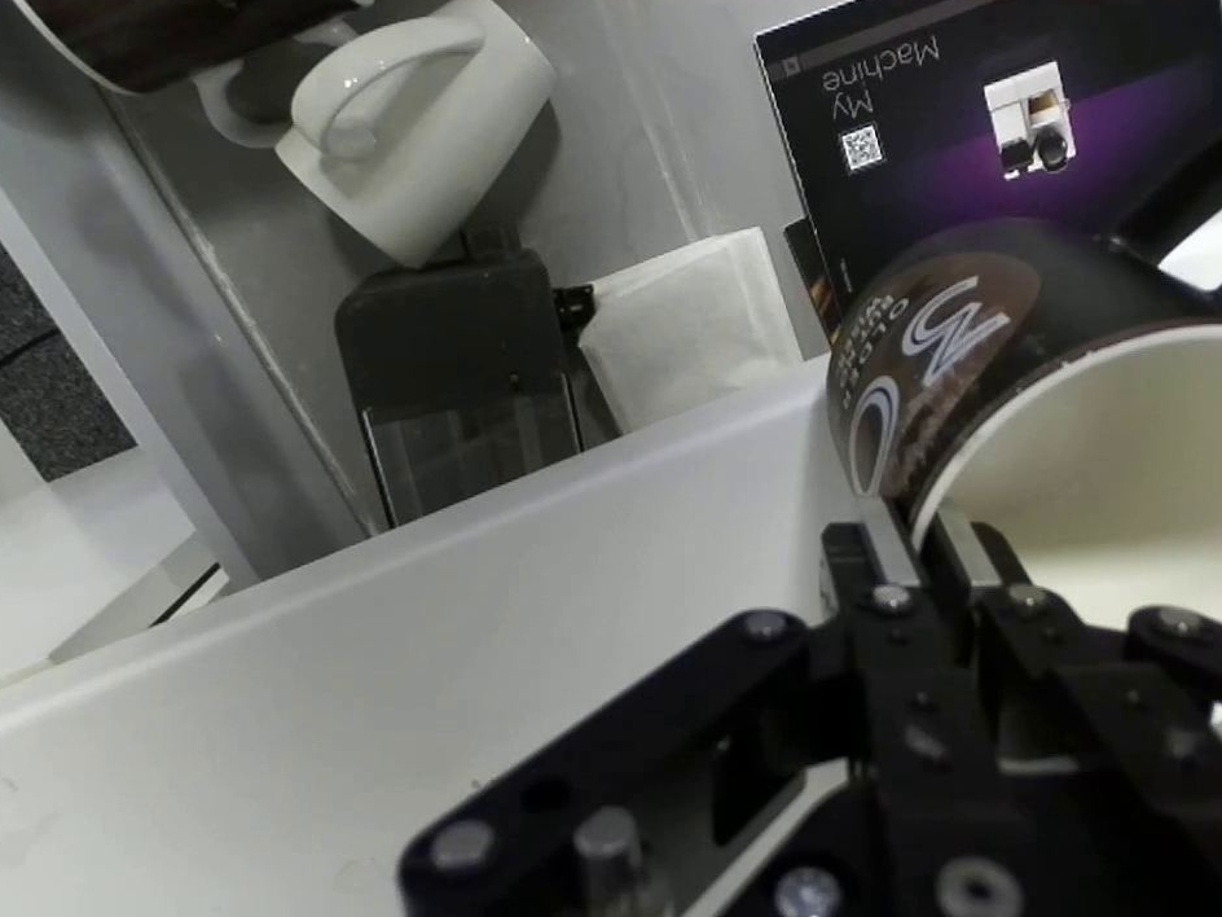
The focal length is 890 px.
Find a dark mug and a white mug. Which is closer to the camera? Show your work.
Dark mug: at (985, 351), depth ≈ 15.9 cm
White mug: at (421, 99), depth ≈ 33.8 cm
Comparison: 15.9 < 33.8
Closer: dark mug
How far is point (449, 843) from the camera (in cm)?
8.3
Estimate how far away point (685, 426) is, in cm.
27.0
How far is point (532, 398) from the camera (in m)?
0.38
